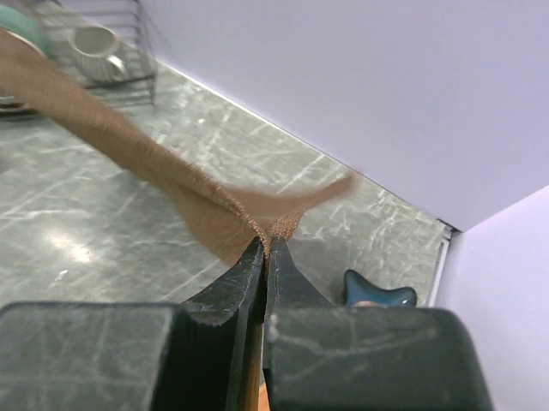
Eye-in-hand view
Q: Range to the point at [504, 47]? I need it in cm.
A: 45 centimeters
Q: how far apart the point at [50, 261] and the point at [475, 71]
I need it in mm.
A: 732 millimeters
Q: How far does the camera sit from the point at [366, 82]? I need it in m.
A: 0.59 meters
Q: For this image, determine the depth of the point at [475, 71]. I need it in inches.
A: 19 inches
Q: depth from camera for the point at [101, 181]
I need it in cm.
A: 63 centimeters
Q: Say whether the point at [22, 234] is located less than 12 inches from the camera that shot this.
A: no
